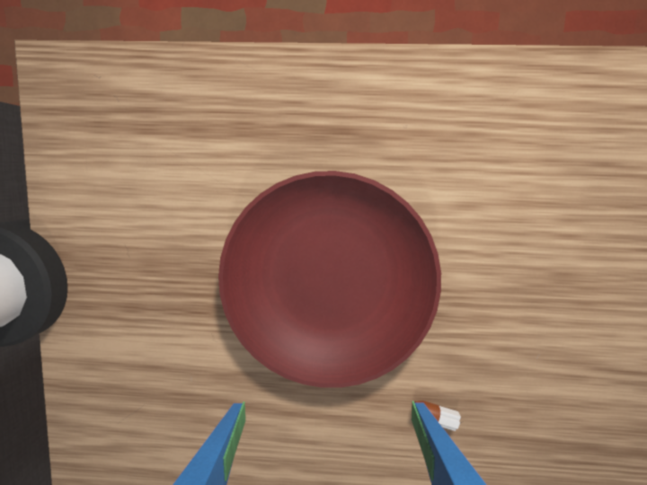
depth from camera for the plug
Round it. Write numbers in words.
twenty-nine centimetres
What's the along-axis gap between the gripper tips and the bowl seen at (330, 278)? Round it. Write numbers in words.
fourteen centimetres
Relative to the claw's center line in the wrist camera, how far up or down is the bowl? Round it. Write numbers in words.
up one centimetre
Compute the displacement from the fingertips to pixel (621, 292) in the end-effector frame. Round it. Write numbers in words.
right twenty centimetres; up zero centimetres; forward fourteen centimetres
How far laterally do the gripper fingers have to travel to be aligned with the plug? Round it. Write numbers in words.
right eight centimetres
